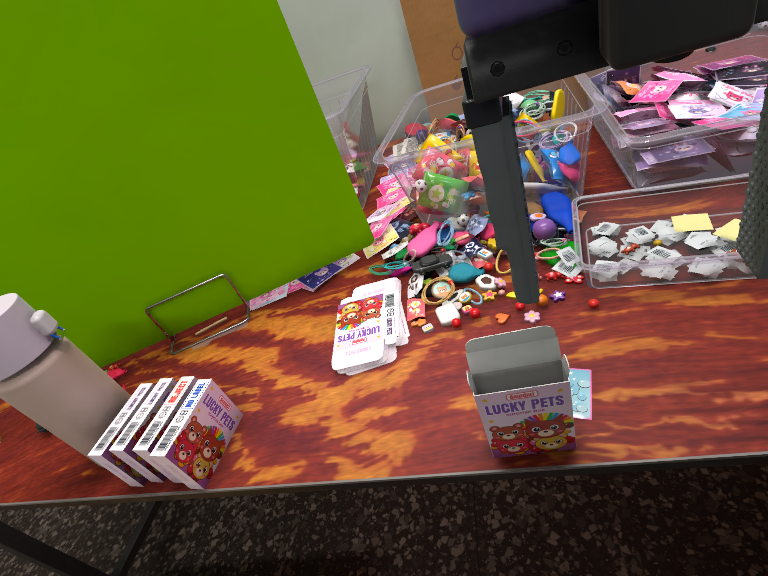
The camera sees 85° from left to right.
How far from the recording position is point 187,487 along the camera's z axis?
432 millimetres

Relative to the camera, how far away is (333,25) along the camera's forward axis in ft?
2.970

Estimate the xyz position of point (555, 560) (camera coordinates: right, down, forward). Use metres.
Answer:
(0.369, 0.586, 0.899)

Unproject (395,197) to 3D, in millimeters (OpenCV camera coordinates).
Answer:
(21, -167, 769)

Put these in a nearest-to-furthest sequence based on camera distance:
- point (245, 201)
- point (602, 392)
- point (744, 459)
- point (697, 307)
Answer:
1. point (744, 459)
2. point (602, 392)
3. point (697, 307)
4. point (245, 201)

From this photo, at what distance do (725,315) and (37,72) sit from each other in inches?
28.81

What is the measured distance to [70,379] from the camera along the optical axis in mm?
427

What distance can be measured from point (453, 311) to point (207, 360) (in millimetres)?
354

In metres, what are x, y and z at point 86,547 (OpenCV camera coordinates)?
(-0.940, 0.820, 1.320)

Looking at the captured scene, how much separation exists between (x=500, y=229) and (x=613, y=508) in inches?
40.19

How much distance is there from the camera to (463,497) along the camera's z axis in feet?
3.481

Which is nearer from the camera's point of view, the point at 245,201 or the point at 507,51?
the point at 507,51

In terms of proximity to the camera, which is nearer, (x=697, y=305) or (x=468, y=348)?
(x=468, y=348)

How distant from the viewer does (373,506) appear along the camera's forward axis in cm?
111.9

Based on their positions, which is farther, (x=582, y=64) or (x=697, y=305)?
(x=697, y=305)

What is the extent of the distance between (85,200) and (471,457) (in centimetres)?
54.1

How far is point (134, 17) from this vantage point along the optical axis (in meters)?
0.445

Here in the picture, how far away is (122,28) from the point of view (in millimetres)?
447

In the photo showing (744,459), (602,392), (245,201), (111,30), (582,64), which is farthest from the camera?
(245,201)

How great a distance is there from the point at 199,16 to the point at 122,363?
1.667ft

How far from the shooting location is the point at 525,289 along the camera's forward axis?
0.209m

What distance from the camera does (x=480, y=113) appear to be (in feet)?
0.518

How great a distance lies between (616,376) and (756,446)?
10.0 cm
